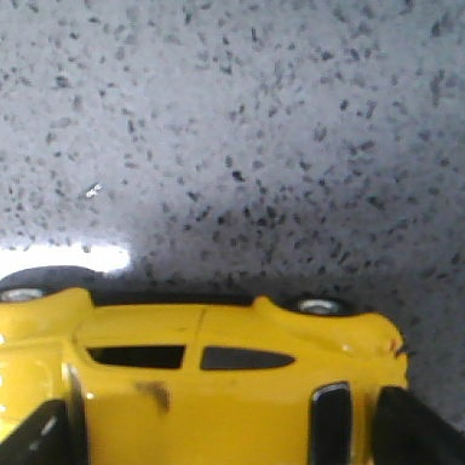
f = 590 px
> How far left/right must the TCP travel to sit in line with the yellow beetle at (224,414), in centimetres? Digits only. Use signs: + is left.
0.2
> In the wrist cam view, is the yellow beetle at (224,414) up or down from where the gripper points, and by how much, in centimetres? Digits only. Count down as positive.
-1.0
